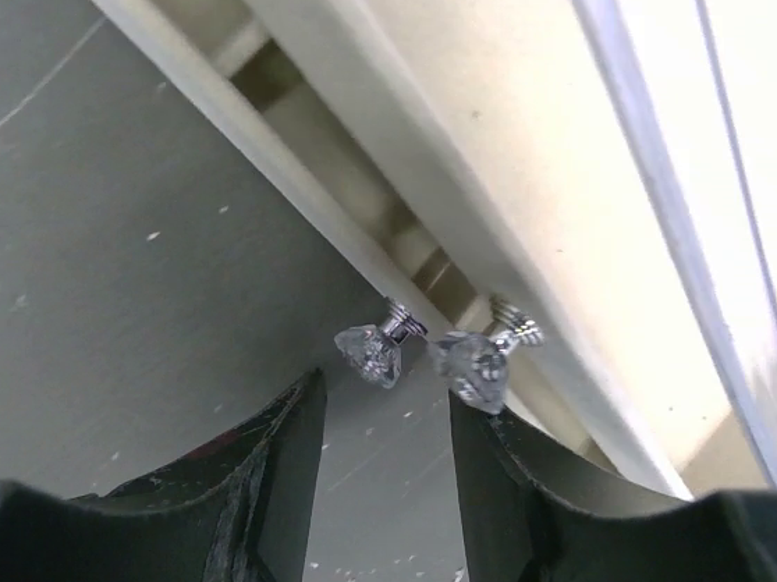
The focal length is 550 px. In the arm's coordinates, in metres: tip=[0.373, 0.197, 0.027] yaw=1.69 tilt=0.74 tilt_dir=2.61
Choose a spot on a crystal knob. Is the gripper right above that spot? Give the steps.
Crystal knob: at (369, 347)
Spot straight below the gripper: (367, 368)
Gap right in the image ≈ -0.009 m
Gap up in the image ≈ 0.015 m
Image right, in the arm's axes = (cos(yaw), sin(yaw)) = (cos(1.69), sin(1.69)) = (-0.119, 0.993)
Image up, in the arm's axes = (-sin(yaw), cos(yaw)) = (-0.993, -0.119)
Move = gap right · image right + gap up · image up = -0.009 · (-0.119, 0.993) + 0.015 · (-0.993, -0.119) = (-0.014, -0.011) m
Goal = tip + move = (0.373, 0.197) + (-0.014, -0.011) = (0.359, 0.186) m
Length of the move = √((-0.014)² + (-0.011)²) = 0.018 m
Lined up (within 0.02 m)? 0.018 < 0.02, so yes
